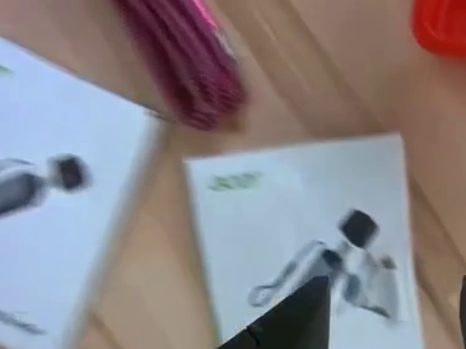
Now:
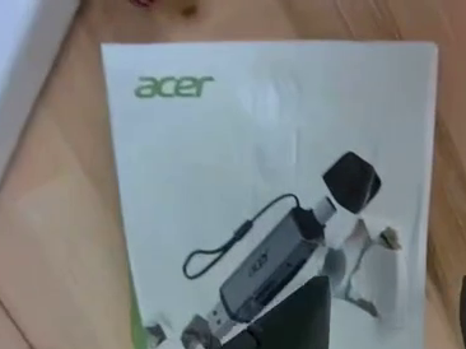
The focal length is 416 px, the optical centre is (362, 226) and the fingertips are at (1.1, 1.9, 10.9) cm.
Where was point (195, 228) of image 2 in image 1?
[257, 270]
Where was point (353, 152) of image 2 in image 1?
[355, 208]
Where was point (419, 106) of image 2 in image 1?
[394, 174]
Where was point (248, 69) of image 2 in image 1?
[283, 165]
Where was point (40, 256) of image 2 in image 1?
[143, 308]
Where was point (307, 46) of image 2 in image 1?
[317, 146]
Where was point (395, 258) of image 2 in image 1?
[393, 275]
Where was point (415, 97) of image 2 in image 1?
[392, 168]
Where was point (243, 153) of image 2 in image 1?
[286, 218]
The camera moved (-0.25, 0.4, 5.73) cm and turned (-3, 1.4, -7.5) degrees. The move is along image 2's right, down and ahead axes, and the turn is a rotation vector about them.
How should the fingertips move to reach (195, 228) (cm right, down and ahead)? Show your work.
Match in image 1: (257, 270)
Lens distortion: small
Without the rotation = (257, 270) rotated by (3, -1.4, 7.5) degrees = (243, 234)
Shift in x = 243 - 195 = 48 px
Pixels from centre = 243 - 362 = -119 px
Depth = (focal length · move right - pixels from centre · move ahead) / shift = (416 · (-0.25) - (-119) · 5.73) / 48 = (-104 - (-681.87)) / 48 = 577.87 / 48 = 12.0 cm
Right of the camera = (x - centre x) · depth / focal length = (195 - 362) · 12.0 / 416 = -4.8 cm
Down from the camera = (y - centre y) · depth / focal length = (228 - 226) · 12.0 / 416 = 0.1 cm
From the fingertips = (right, down, depth) - fingertips = (-4.8, 0.1, 12.0) - (1.1, 1.9, 10.9) = (-5.9, -1.8, 1.1) cm
Between the fingers? no
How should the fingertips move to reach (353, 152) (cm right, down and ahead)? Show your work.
Match in image 1: (355, 208)
Lens distortion: small
Without the rotation = (355, 208) rotated by (3, -1.4, 7.5) degrees = (349, 185)
Shift in y = 185 - 152 = 33 px
Pixels from centre = 185 - 226 = -41 px
Depth = (focal length · move down - pixels from centre · move ahead) / shift = (416 · 0.4 - (-41) · 5.73) / 33 = (166.4 - (-234.93)) / 33 = 401.33 / 33 = 12.2 cm
Right of the camera = (x - centre x) · depth / focal length = (353 - 362) · 12.2 / 416 = -0.3 cm
Down from the camera = (y - centre y) · depth / focal length = (152 - 226) · 12.2 / 416 = -2.2 cm
From the fingertips = (right, down, depth) - fingertips = (-0.3, -2.2, 12.2) - (1.1, 1.9, 10.9) = (-1.4, -4.1, 1.3) cm
Between the fingers? no
